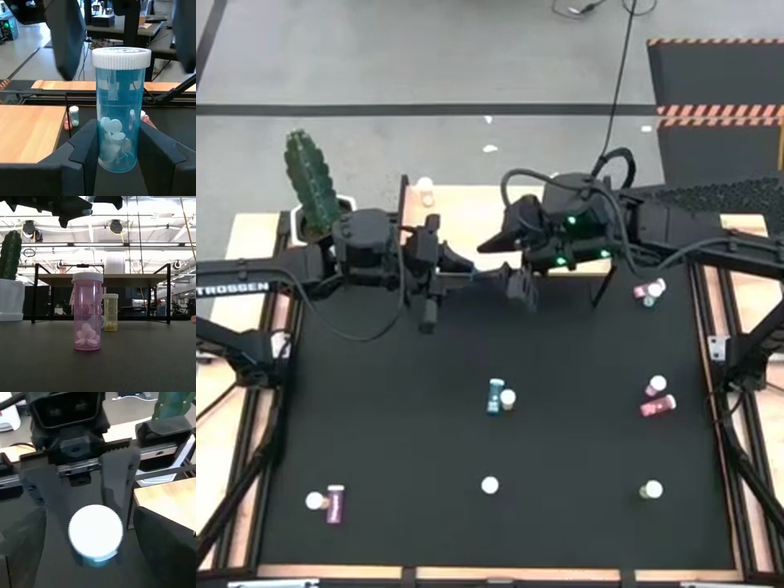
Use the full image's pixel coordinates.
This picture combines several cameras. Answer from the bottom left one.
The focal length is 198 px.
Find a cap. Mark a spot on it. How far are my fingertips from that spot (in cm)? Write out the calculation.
Where the fingertips would meet: pixel (89, 514), depth ≈ 10.9 cm
Cap: pixel (95, 531), depth ≈ 10.2 cm
Ahead = object depth − fingertip depth = 10.2 − 10.9 = -0.7 cm
Right of the fingertips ≈ 0.3 cm
Down from the fingertips ≈ 0.8 cm
Distance = √(ahead² + right² + down²) = √((-0.7)² + 0.3² + 0.8²) = 1.1 cm
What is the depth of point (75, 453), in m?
0.16
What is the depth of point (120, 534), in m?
0.10
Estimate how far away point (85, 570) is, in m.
0.41
